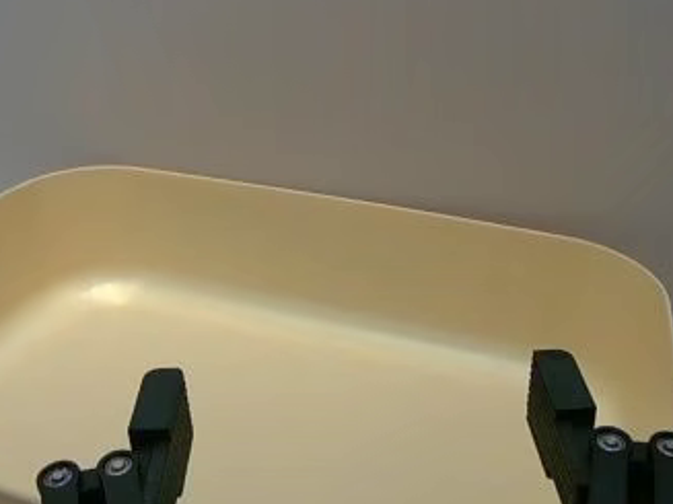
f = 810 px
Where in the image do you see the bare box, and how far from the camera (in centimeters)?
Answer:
<303, 198>, 46.0 centimetres
